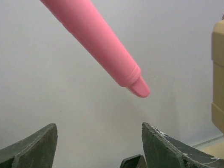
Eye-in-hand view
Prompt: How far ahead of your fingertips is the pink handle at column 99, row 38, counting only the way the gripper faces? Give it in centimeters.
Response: 7.9 centimeters.

